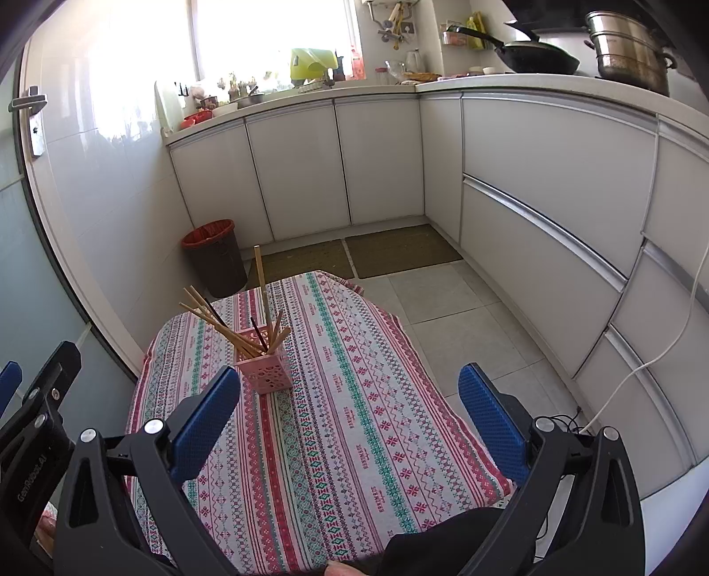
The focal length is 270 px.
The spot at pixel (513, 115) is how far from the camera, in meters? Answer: 0.519 meters
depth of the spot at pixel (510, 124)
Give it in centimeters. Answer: 54.8 centimeters
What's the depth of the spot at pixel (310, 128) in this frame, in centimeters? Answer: 104.6 centimeters
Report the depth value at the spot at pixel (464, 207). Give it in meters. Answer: 0.969 meters
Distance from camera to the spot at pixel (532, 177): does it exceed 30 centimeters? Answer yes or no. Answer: yes
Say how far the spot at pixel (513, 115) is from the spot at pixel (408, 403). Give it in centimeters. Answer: 74.8 centimeters
